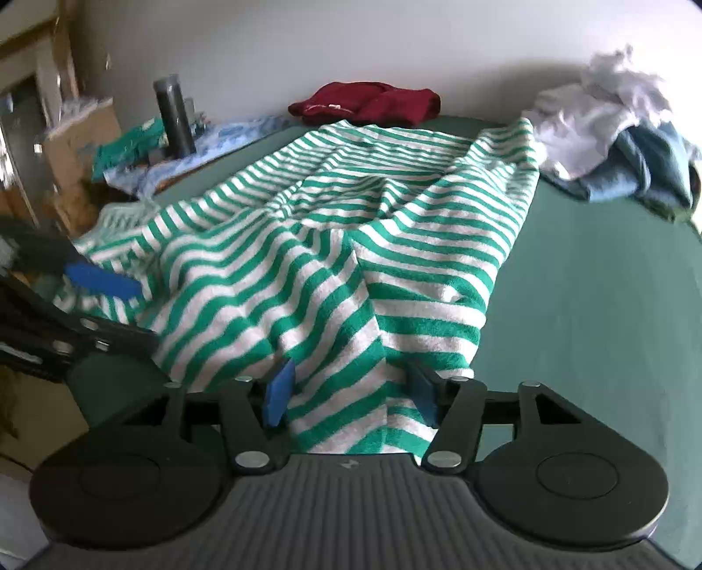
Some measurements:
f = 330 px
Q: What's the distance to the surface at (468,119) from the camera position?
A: approx. 59.9 cm
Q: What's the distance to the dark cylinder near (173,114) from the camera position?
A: approx. 56.7 cm
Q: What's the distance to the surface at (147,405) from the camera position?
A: approx. 6.7 cm
